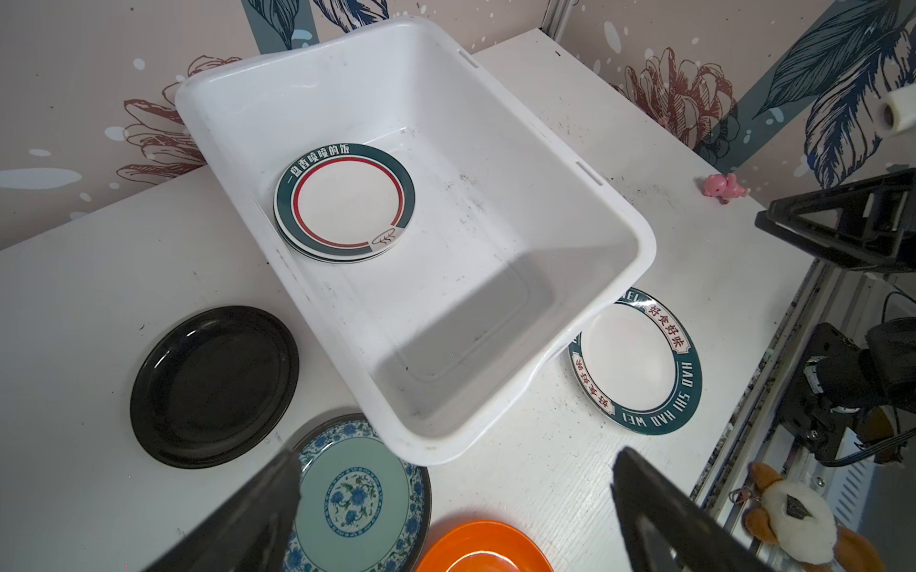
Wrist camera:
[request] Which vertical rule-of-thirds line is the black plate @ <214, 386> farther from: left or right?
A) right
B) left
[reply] A) right
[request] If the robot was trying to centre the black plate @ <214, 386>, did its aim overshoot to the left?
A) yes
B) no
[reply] B) no
